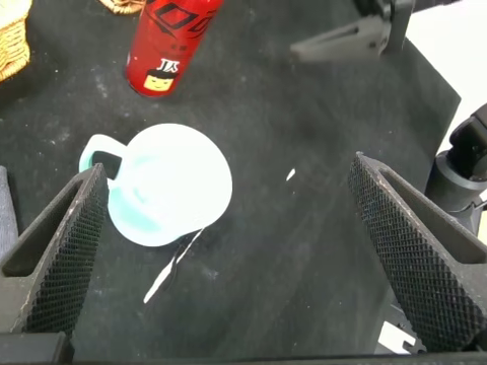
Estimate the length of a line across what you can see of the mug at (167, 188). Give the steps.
Real size: about 7.4 cm
Edge pixels: (135, 137), (194, 230)
Size in pixels = sqrt((194 - 135)^2 + (230 - 137)^2) = 110 px
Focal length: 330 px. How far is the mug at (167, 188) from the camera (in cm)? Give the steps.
Distance = focal length * real size / size in pixels = 330 * 7.4 / 110 = 22.2 cm
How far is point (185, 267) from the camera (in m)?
0.303
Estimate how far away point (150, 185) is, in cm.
21.6
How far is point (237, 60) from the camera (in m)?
0.430
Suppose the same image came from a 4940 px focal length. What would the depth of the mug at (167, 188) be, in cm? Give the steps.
Distance = focal length * real size / size in pixels = 4940 * 7.4 / 110 = 332.3 cm
